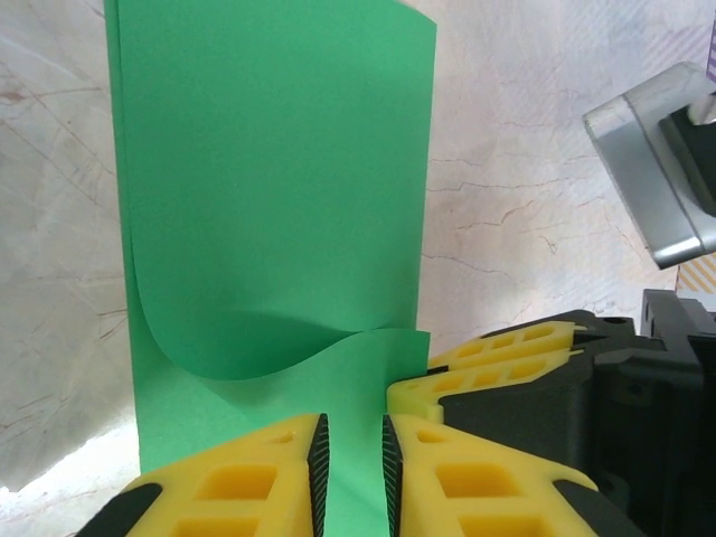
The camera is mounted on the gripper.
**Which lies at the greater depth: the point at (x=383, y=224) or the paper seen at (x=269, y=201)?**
The point at (x=383, y=224).

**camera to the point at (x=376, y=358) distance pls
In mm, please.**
149 mm.

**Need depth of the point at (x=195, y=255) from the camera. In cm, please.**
10.6 cm.

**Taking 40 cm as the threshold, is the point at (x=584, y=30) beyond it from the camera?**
No.

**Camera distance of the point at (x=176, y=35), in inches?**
3.8 in.

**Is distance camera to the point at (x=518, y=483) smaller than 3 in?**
Yes.

